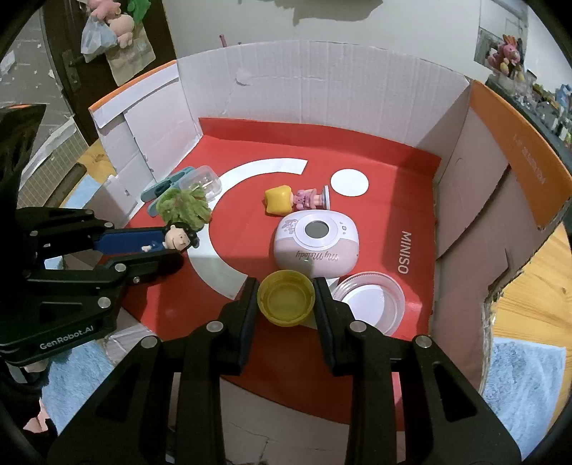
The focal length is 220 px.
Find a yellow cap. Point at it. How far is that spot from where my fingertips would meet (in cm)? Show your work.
Where the fingertips would meet: at (286, 291), depth ≈ 12.9 cm
Yellow cap: at (286, 302), depth ≈ 11.6 cm
Ahead = object depth − fingertip depth = 11.6 − 12.9 = -1.3 cm
Right of the fingertips ≈ 0.0 cm
Down from the fingertips ≈ 0.3 cm
Distance = √(ahead² + right² + down²) = √((-1.3)² + 0.0² + 0.3²) = 1.3 cm
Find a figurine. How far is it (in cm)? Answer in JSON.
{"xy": [177, 239], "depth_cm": 14.1}
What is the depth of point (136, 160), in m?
0.18
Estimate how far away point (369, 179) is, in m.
0.18
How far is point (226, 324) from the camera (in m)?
0.08
